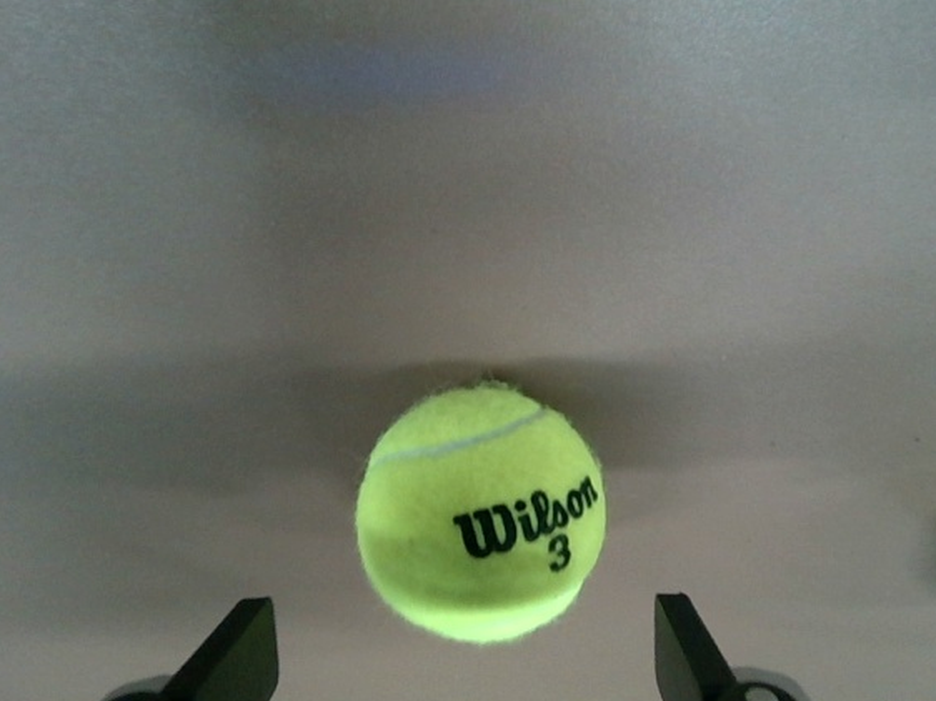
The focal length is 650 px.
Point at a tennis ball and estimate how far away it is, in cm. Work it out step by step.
Location: (480, 500)
Edges: (421, 626), (538, 403)
Apparent size = √((538 − 421)² + (626 − 403)²) = 252 px
Actual size ≈ 6.3 cm
Depth = focal length × actual size ÷ apparent size = 650 × 6.3 ÷ 252 = 16.2 cm
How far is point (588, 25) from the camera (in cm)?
14.6
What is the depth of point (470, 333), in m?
0.19
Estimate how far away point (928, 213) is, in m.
0.17
